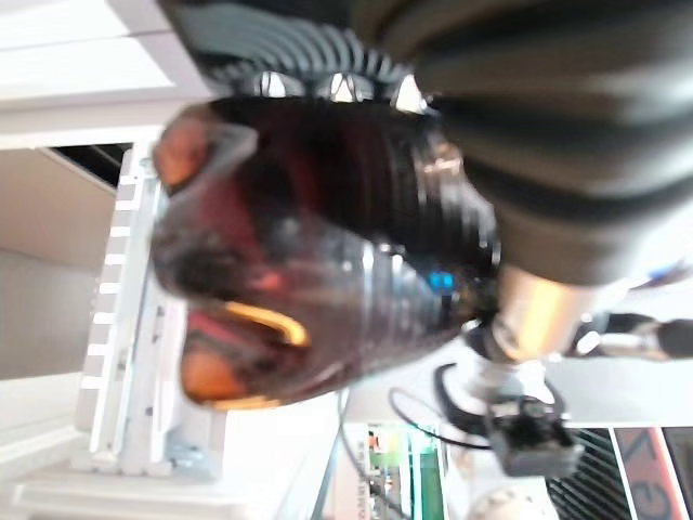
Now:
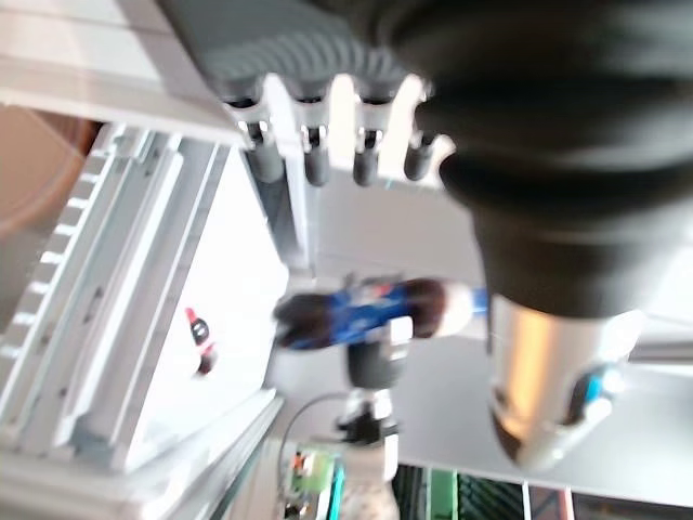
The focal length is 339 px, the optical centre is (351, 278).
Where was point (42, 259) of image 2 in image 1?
[101, 291]
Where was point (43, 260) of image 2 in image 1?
[102, 291]
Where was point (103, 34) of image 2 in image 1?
[105, 47]
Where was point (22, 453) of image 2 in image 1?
[123, 475]
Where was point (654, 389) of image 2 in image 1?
out of view
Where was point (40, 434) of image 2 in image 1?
[137, 454]
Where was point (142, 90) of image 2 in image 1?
[155, 100]
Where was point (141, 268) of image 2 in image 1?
hidden
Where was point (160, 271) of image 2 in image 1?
hidden
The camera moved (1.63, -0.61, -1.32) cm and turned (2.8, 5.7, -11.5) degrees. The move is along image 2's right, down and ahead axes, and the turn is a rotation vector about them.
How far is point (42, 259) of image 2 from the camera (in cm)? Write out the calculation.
In image 1: (101, 291)
Lens distortion: small
With the camera's turn undone = (101, 291) rotated by (-2.8, -5.7, 11.5) degrees = (46, 251)
Shift in y = 251 - 259 = -8 px, too small to triangulate
Depth by eye ≈ 36.3 cm
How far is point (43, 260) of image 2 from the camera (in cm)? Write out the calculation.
In image 1: (102, 291)
Lens distortion: small
With the camera's turn undone = (102, 291) rotated by (-2.8, -5.7, 11.5) degrees = (47, 252)
Shift in y = 252 - 260 = -8 px, too small to triangulate
Depth by eye ≈ 36.1 cm
